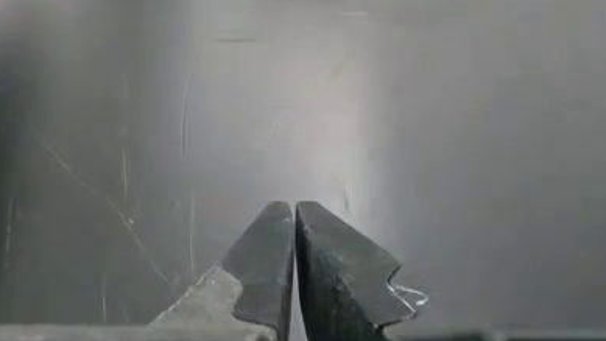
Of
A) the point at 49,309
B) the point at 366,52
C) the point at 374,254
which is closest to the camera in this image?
the point at 374,254

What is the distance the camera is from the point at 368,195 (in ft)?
0.853

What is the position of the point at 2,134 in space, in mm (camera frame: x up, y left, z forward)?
(19, 162, 254)

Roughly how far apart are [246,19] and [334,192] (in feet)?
0.361

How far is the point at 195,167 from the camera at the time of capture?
0.844ft

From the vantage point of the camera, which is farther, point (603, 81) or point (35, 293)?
point (603, 81)

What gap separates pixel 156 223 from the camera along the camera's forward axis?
0.815 feet

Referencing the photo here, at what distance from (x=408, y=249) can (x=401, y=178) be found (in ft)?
0.117

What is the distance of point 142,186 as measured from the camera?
253 mm

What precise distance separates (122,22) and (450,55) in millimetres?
186

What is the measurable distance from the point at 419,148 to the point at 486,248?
57 millimetres

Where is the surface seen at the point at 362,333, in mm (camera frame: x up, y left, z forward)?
(-20, -7, 66)

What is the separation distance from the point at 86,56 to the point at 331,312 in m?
0.244

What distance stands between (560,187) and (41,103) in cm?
27.5

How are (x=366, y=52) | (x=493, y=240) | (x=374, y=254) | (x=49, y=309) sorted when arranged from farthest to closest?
(x=366, y=52)
(x=493, y=240)
(x=49, y=309)
(x=374, y=254)

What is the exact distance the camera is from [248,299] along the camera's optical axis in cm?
6.5

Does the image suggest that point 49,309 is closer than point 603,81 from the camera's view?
Yes

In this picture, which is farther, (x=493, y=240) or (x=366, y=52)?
(x=366, y=52)

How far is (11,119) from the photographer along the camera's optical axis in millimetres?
257

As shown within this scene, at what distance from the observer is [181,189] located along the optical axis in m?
0.254

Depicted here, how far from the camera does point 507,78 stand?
28.2cm

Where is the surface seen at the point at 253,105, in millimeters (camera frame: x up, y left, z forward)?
(35, 27, 268)

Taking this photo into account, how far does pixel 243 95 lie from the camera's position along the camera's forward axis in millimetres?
269
